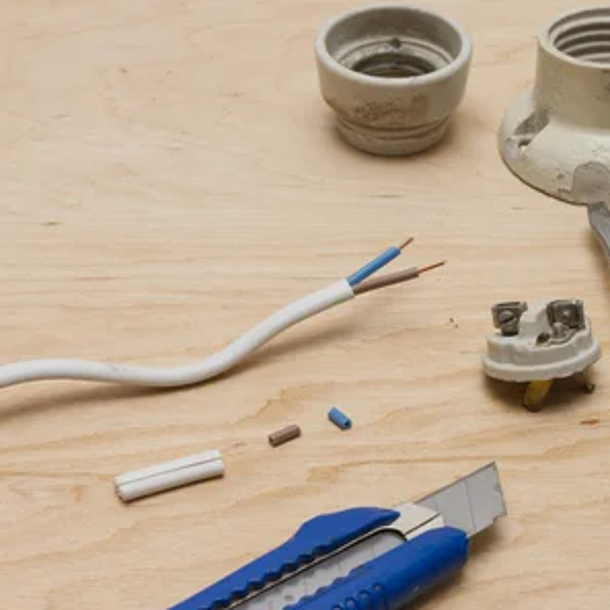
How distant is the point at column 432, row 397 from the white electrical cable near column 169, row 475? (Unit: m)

Estimated: 0.075 m.

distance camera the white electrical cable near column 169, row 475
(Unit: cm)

50.9 cm or so.

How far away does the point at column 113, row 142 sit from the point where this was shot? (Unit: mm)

About 633 mm from the camera.

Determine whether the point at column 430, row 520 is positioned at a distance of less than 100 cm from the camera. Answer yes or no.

Yes

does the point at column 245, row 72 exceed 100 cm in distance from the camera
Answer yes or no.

No

